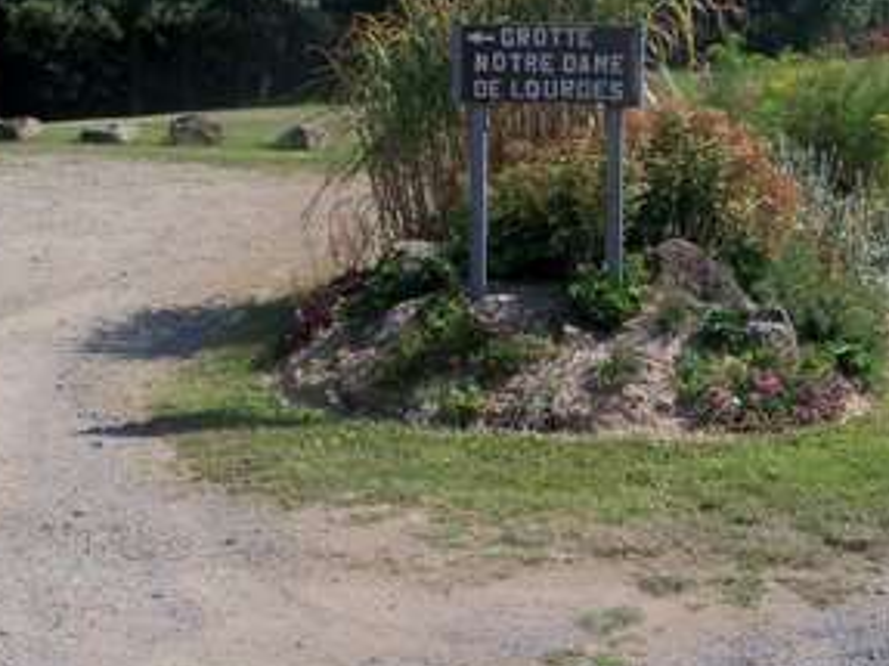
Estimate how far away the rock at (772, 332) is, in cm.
759.0
